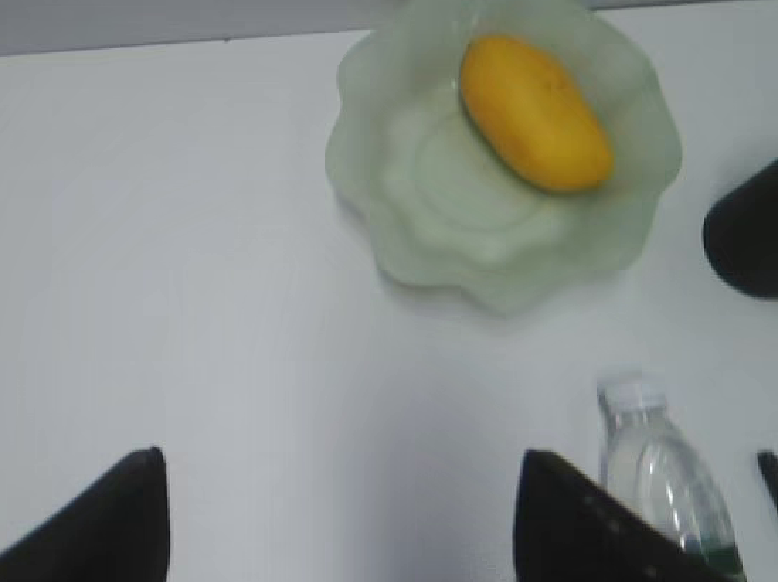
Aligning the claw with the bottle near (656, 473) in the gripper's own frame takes 0.176 meters right and 0.142 meters down.
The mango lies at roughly 0.423 meters from the camera.
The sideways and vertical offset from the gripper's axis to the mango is 0.117 meters right and 0.042 meters up.
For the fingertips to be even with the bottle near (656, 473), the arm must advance 0.227 meters.
